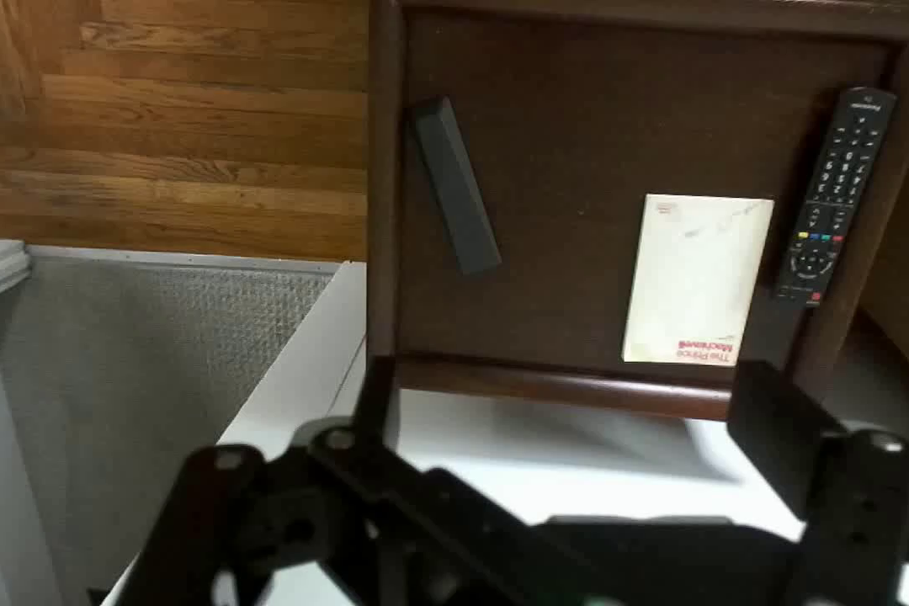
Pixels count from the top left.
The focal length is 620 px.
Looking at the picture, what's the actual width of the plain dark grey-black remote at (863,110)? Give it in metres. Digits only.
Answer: 0.048
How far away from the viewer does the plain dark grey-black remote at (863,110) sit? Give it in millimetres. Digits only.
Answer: 547
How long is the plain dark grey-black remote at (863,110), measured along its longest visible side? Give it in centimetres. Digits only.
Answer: 20.3
